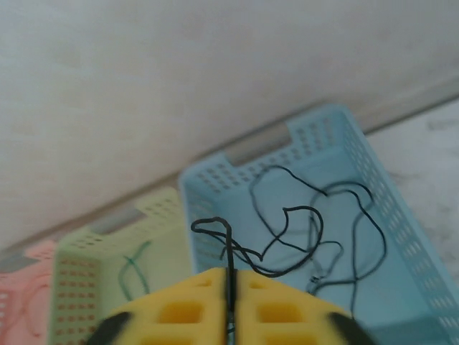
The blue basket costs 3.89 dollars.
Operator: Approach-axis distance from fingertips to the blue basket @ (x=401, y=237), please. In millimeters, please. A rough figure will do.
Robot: 146
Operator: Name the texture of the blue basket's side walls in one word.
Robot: Perforated
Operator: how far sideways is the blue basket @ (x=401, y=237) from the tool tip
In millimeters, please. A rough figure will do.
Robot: 161 right
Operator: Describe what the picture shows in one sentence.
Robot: A yellow gripper holds a dark cable above a row of blue, yellow-green and pink plastic baskets, with more cables lying in the baskets.
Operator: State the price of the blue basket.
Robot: 3.89 dollars
